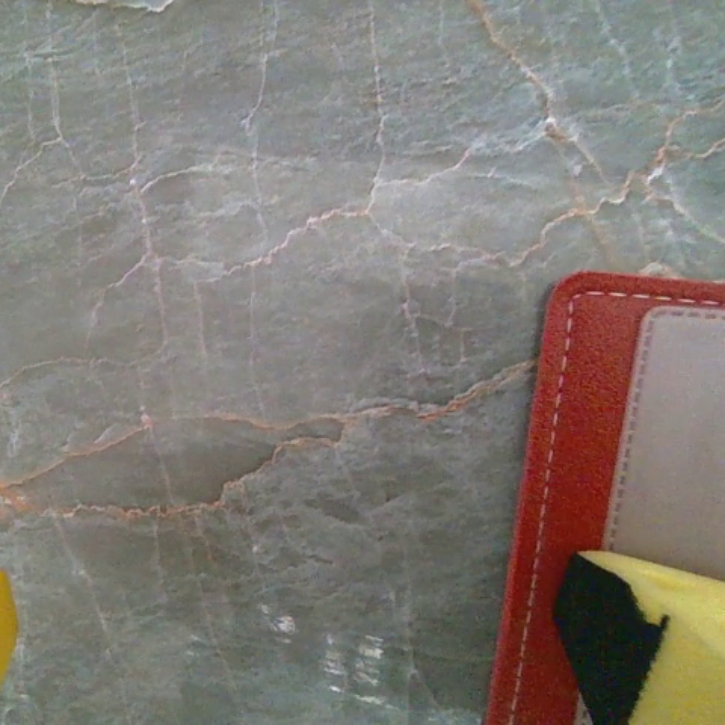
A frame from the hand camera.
- In 3D, how far are the fingertips from the red card holder near (597, 313)? (in inches)
- 2.5 inches
- Tell me whether the wallet near (647, 453) is left or right of the end effector.
- Right
- Ignoring left-right and up-down, how far ahead of the fingers along the gripper's pointing direction is the wallet near (647, 453)? (in inches)
- 0.3 inches
